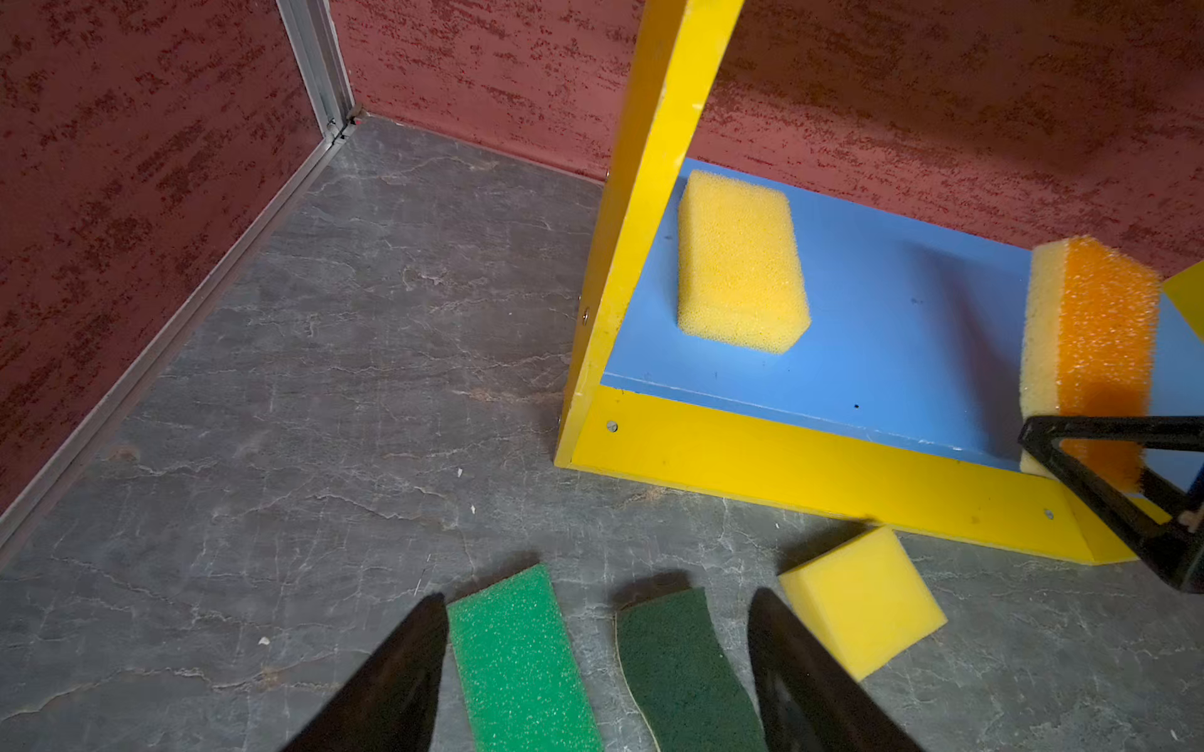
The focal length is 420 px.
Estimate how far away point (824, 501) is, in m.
0.362
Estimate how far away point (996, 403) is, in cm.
26.9
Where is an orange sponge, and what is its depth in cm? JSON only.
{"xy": [1093, 293], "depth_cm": 20.8}
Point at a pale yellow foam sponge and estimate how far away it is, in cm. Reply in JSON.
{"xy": [742, 299], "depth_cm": 23.7}
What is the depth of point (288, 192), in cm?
48.5
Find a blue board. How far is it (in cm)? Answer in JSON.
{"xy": [900, 371], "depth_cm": 26.7}
